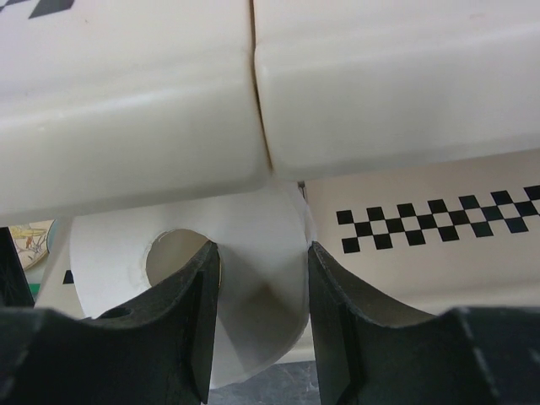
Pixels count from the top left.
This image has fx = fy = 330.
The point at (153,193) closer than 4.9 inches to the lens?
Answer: yes
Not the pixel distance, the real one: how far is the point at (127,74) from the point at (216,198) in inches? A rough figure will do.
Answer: about 3 inches
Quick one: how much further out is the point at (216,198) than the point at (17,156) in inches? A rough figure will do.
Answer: about 3 inches
